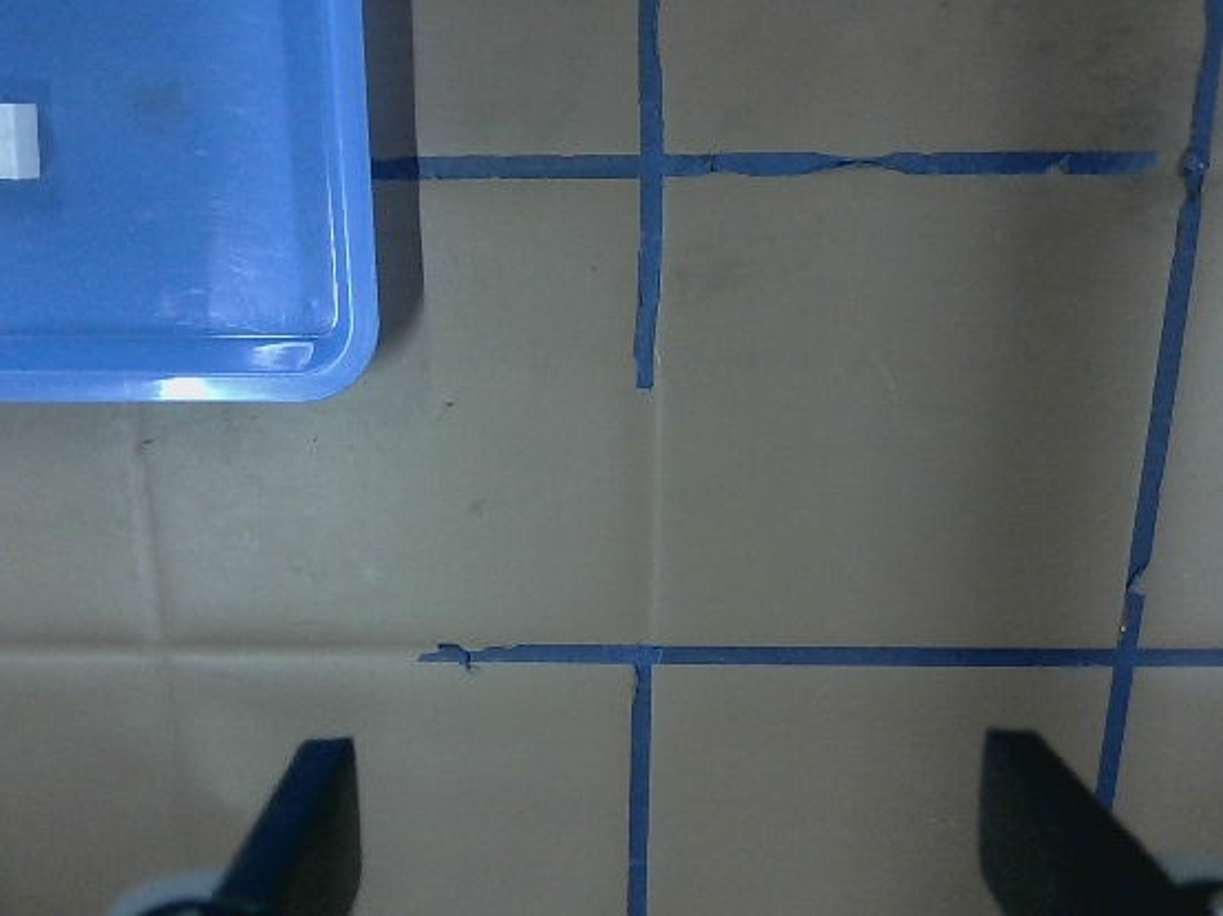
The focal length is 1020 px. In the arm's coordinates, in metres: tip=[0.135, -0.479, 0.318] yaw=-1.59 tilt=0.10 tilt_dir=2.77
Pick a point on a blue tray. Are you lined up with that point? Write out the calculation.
Blue tray: at (168, 1)
Going straight down, the gripper lands at: (640, 379)
Offset right in the picture: about -0.202 m
Offset up in the picture: about 0.171 m
Picture right, in the arm's axes = (cos(yaw), sin(yaw)) = (cos(-1.59), sin(-1.59)) = (-0.019, -1.000)
Picture up, in the arm's axes = (-sin(yaw), cos(yaw)) = (1.000, -0.019)
Move = offset right * picture right + offset up * picture up = -0.202 * (-0.019, -1.000) + 0.171 * (1.000, -0.019) = (0.175, 0.199) m
Target = tip + move = (0.135, -0.479) + (0.175, 0.199) = (0.310, -0.280) m
Length of the move = sqrt(0.175^2 + 0.199^2) = 0.265 m
Lined up (within 0.02 m)? 0.265 >= 0.02, so no
